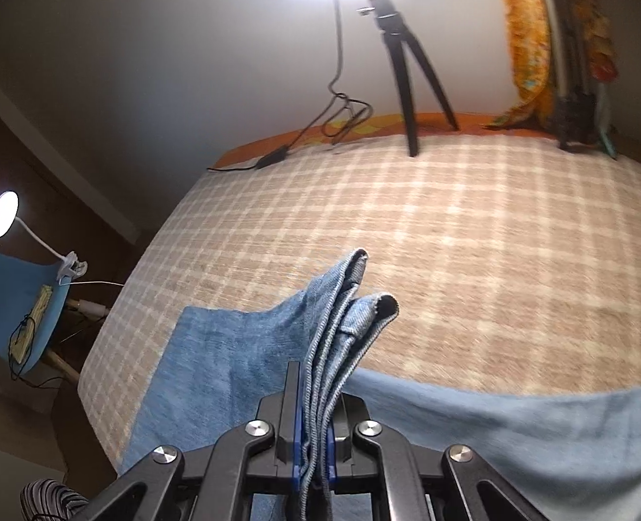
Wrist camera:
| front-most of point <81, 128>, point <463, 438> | point <463, 438> |
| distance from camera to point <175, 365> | 0.30 meters |
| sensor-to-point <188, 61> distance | 0.47 meters |
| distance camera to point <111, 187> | 1.25 meters |
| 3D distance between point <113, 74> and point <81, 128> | 0.50 meters |
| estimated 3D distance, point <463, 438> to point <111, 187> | 1.69 meters |
